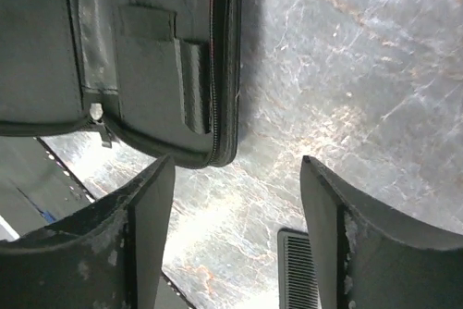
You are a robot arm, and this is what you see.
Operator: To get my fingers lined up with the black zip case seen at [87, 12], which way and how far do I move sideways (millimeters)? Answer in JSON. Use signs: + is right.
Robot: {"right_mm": -99}
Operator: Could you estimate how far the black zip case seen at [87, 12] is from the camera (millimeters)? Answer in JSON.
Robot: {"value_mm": 236}
